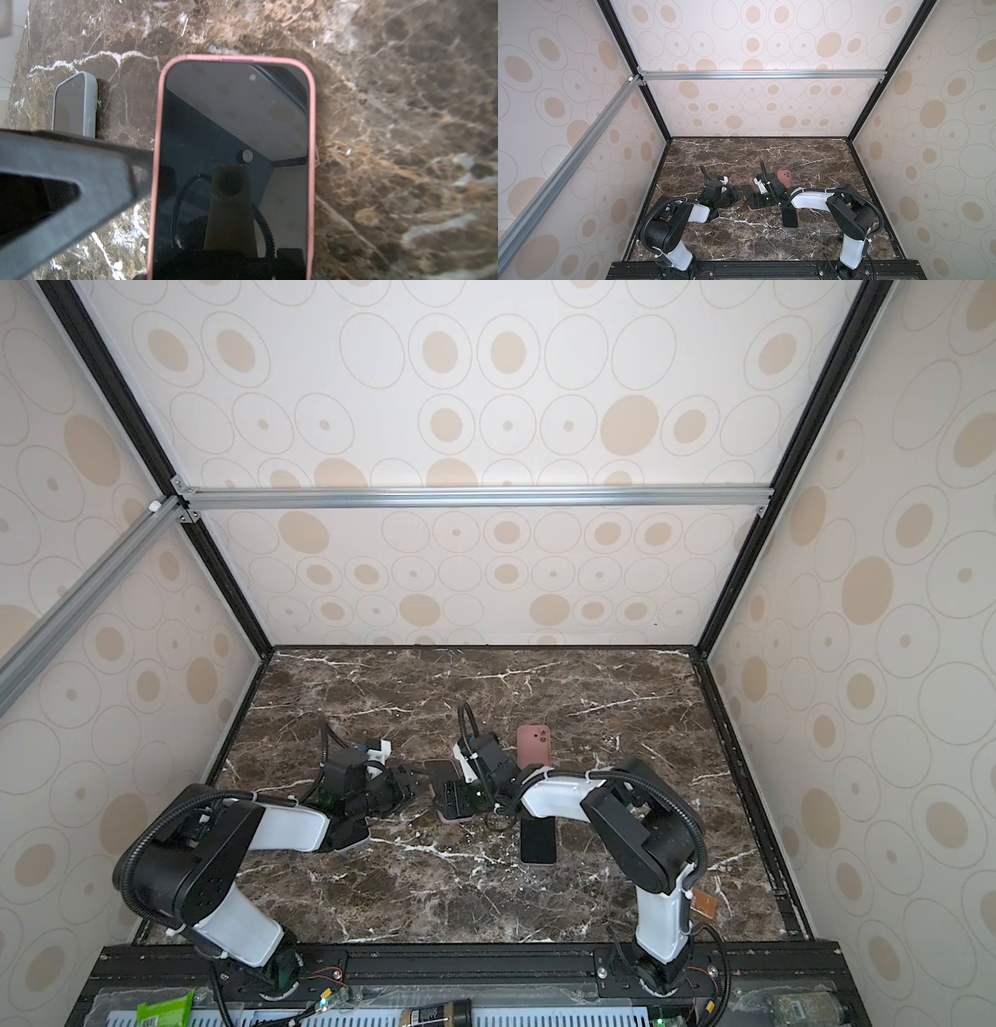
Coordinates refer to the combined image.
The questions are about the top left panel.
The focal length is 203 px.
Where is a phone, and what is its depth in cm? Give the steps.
Location: (231, 164)
Edges: (151, 203), (313, 205)
Apparent size = sqrt((313 - 151)^2 + (205 - 203)^2) = 162 px
Actual size ≈ 7.6 cm
Distance = focal length * actual size / apparent size = 203 * 7.6 / 162 = 9.5 cm
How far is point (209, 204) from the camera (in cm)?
9.6
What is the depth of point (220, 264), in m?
0.094
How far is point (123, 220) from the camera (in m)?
0.173
